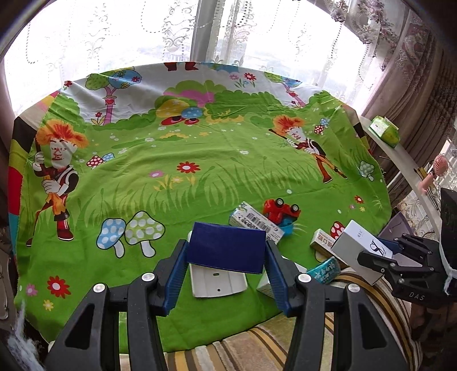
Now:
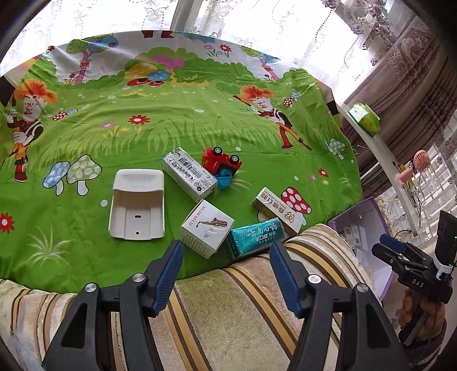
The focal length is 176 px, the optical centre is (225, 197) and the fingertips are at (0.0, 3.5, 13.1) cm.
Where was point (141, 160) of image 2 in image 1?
[205, 215]
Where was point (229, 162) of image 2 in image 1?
[290, 212]
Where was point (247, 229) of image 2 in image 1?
[313, 272]
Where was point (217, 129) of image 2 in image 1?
[266, 172]
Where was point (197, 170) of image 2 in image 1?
[266, 224]
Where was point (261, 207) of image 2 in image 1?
[318, 248]
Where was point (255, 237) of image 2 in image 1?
[320, 278]
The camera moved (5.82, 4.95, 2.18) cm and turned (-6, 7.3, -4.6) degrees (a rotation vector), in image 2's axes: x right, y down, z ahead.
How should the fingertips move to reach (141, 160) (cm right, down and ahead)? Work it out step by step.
Match in image 1: (205, 215)
Lens distortion: too large to triangulate
Depth by eye ≈ 22.9 cm
Right of the camera ≈ -12.1 cm
Down from the camera ≈ -5.3 cm
From the fingertips = (right, down, depth) - fingertips = (-12.1, -5.3, 22.9) - (0.0, 3.5, 13.1) = (-12.1, -8.8, 9.8) cm
If I closed now, would that point be between the fingertips? no
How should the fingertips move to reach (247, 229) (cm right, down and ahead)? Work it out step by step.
Match in image 1: (313, 272)
Lens distortion: too large to triangulate
Depth by eye ≈ 19.7 cm
Right of the camera = (x - centre x) · depth / focal length = (247 - 225) · 19.7 / 176 = 2.5 cm
Down from the camera = (y - centre y) · depth / focal length = (229 - 197) · 19.7 / 176 = 3.6 cm
From the fingertips = (right, down, depth) - fingertips = (2.5, 3.6, 19.7) - (0.0, 3.5, 13.1) = (2.5, 0.1, 6.6) cm
If I closed now, would that point be between the fingertips? no
